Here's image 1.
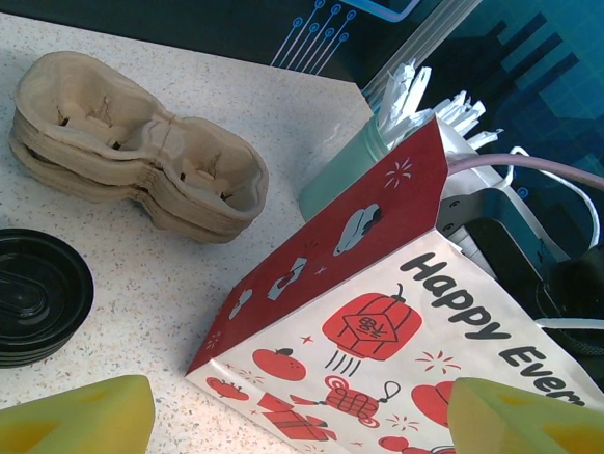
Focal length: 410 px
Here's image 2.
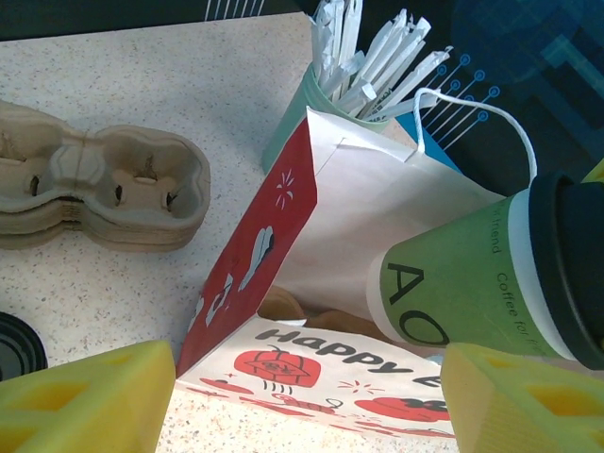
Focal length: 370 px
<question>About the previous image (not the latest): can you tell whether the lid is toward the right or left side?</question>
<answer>left</answer>
